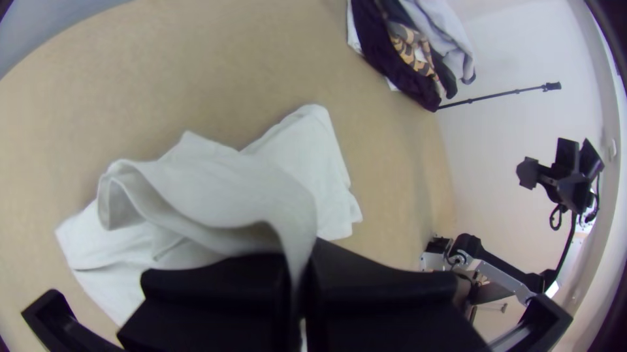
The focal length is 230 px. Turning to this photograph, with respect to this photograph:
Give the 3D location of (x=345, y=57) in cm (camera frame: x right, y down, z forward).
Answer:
(8.8, -22.7, 36.3)

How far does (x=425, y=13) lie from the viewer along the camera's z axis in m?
0.272

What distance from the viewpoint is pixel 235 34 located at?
25.1 cm

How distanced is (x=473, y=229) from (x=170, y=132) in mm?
1497

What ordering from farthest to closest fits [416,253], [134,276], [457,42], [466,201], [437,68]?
[466,201], [416,253], [437,68], [457,42], [134,276]

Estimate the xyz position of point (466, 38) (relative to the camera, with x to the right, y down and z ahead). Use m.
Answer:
(0.348, -0.292, 0.294)

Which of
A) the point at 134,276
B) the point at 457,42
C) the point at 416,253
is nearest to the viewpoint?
the point at 134,276

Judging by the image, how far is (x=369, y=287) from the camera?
40mm

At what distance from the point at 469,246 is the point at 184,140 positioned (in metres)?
0.604

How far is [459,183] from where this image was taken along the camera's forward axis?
1.133 meters

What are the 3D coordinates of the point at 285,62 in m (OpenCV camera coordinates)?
(-0.018, -0.169, 0.293)

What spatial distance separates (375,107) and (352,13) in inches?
8.39

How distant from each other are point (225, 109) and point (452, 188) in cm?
70.4

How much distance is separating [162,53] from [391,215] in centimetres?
45.3

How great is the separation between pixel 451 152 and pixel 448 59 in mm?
1024

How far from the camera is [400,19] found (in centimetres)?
28.9

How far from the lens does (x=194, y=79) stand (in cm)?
22.4

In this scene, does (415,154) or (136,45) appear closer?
(136,45)

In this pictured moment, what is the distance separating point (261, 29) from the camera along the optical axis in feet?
0.897

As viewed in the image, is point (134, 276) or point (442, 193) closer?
point (134, 276)

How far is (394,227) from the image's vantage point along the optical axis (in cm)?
40.8

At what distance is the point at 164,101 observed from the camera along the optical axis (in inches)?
8.10

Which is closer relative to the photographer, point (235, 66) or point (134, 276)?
point (134, 276)
